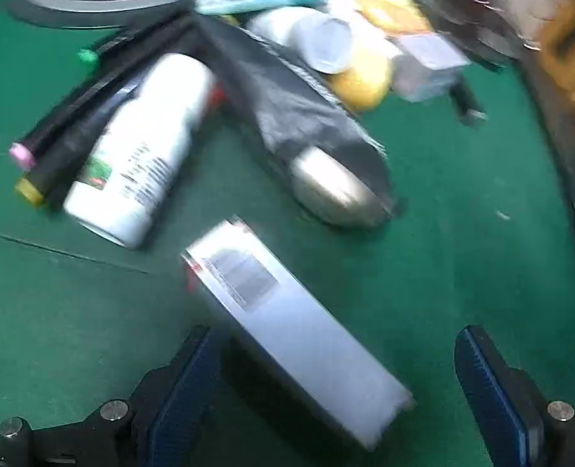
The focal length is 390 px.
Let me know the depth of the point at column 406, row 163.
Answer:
21.1 centimeters
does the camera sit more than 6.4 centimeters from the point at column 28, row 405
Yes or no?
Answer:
yes
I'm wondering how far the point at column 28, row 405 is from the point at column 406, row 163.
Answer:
21.9 centimeters
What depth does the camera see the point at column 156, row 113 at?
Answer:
15.3 centimeters
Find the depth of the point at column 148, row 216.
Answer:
14.8 centimeters
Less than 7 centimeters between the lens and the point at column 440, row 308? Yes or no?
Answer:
no
